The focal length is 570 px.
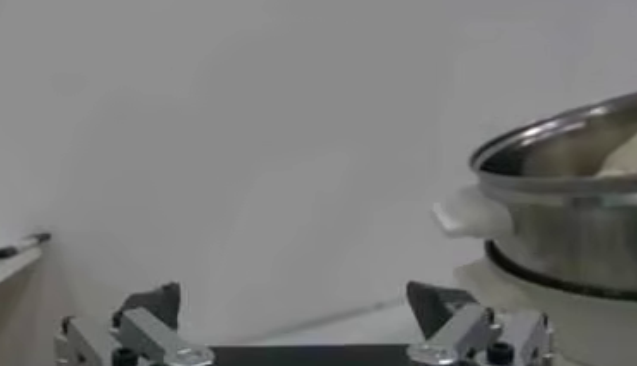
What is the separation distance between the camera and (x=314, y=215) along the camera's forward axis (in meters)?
0.760

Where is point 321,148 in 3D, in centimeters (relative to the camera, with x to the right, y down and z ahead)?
(0.1, -4.5, 74.6)

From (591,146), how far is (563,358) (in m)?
0.232

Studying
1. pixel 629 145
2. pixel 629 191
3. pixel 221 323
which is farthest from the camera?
pixel 221 323

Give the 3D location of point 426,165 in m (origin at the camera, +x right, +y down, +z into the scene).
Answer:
(0.137, -0.023, 0.757)

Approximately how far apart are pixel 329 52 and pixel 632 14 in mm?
374

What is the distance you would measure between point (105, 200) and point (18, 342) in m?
0.243

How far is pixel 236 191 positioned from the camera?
748 millimetres

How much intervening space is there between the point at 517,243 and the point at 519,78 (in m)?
0.416

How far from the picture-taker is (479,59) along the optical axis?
739 millimetres

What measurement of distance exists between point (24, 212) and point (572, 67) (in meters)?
0.739

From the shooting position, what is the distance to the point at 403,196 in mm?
762

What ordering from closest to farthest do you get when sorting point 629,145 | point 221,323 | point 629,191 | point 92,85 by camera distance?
point 629,191, point 629,145, point 92,85, point 221,323

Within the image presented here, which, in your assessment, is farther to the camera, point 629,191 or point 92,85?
point 92,85

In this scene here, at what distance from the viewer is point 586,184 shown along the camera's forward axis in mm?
328

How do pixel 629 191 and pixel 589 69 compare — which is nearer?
pixel 629 191

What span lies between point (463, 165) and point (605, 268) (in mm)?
433

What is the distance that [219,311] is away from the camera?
772mm

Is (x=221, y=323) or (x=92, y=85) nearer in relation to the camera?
(x=92, y=85)

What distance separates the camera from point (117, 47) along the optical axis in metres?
0.710

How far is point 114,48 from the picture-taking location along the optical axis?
0.709 m

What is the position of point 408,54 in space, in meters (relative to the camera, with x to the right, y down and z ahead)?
(0.113, -0.165, 0.733)

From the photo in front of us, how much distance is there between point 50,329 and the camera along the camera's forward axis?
760mm
